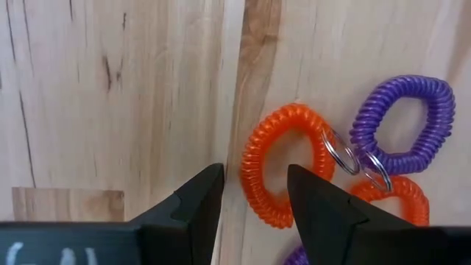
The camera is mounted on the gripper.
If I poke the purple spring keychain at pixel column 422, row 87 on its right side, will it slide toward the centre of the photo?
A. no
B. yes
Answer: B.
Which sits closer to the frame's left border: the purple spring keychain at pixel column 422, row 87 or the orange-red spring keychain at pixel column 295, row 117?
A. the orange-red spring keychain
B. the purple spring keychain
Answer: A.
